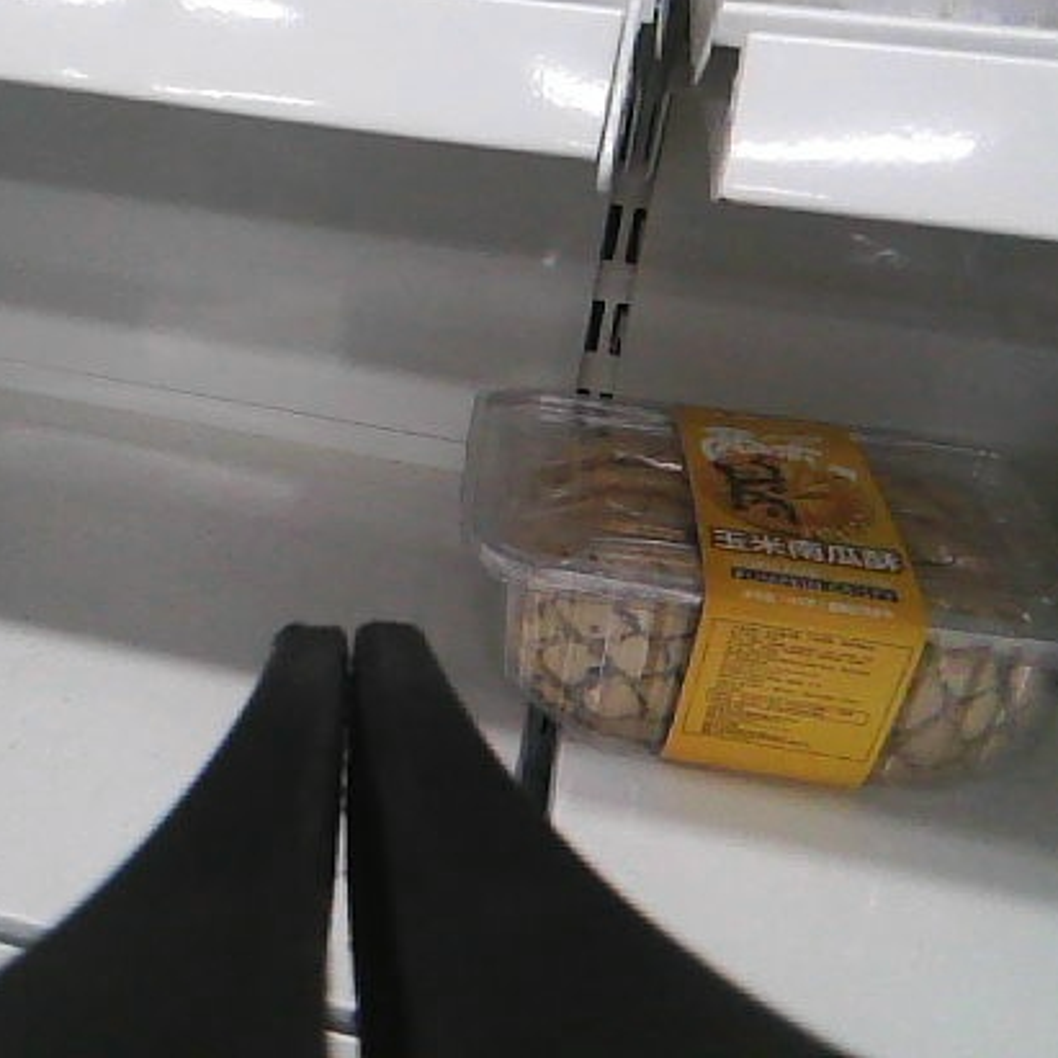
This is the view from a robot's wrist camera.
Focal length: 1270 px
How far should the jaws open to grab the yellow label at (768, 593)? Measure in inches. 3.0 in
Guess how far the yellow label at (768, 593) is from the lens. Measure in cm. 43.7 cm
